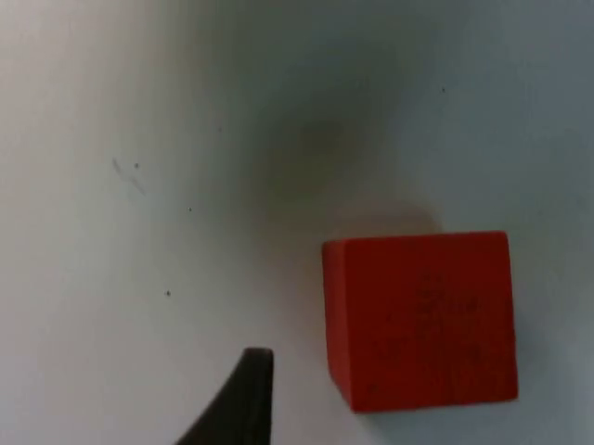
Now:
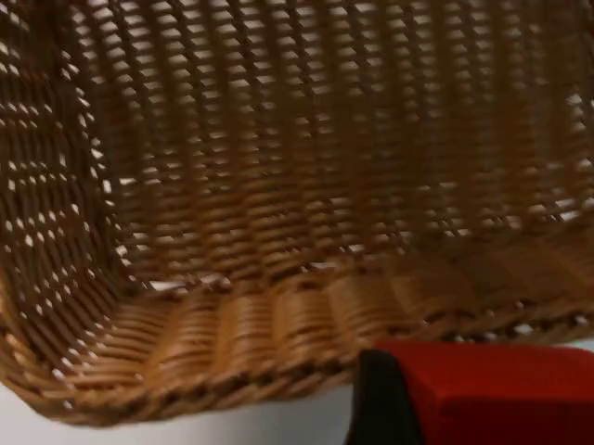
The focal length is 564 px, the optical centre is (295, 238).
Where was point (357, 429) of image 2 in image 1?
on the gripper
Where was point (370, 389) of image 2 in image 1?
on the gripper
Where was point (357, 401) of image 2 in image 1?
on the gripper
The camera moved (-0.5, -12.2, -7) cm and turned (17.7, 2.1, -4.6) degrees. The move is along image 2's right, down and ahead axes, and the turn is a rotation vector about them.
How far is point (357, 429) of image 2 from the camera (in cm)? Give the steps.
Same point in image 1: it moves with the camera, so can't triangulate
Depth ≈ 8.6 cm
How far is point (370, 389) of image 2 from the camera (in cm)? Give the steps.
Same point in image 1: it moves with the camera, so can't triangulate
Depth ≈ 9.8 cm
